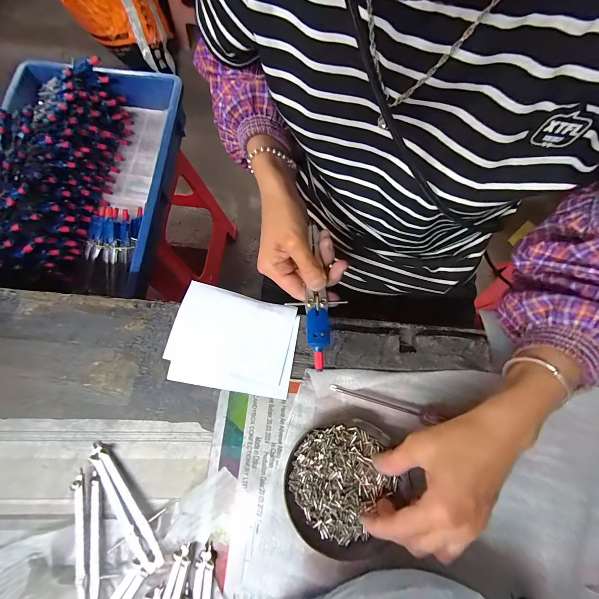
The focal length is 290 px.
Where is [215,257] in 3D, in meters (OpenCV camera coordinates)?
(-0.246, -0.122, 0.859)

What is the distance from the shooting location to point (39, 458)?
0.290 m

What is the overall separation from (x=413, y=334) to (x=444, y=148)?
0.192 m

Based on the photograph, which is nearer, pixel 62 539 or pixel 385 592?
pixel 385 592

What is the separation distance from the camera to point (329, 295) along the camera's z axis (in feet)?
0.957

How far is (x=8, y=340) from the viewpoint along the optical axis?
12.43 inches

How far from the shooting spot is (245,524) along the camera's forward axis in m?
0.283

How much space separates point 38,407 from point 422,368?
15.75 inches

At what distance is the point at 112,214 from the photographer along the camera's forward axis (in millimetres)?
482

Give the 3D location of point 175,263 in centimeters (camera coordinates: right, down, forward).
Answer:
(-28.2, -8.1, 66.7)

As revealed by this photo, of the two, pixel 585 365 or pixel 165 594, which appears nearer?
pixel 585 365

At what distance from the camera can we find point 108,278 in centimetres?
47.7

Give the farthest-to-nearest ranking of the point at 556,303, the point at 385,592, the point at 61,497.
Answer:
the point at 61,497, the point at 556,303, the point at 385,592

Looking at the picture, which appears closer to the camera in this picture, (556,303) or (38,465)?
(556,303)

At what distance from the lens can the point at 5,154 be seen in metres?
0.408

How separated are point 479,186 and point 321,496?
0.999 ft

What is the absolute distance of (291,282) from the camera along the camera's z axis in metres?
0.293

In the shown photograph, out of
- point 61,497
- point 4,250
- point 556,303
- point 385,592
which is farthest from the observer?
point 4,250

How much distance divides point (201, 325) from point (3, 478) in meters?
0.232

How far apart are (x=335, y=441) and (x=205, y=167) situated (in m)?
1.240

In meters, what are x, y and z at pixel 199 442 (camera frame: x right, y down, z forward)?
(-0.103, 0.147, 0.303)

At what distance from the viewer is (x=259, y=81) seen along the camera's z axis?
310mm

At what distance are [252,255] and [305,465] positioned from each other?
0.817 meters
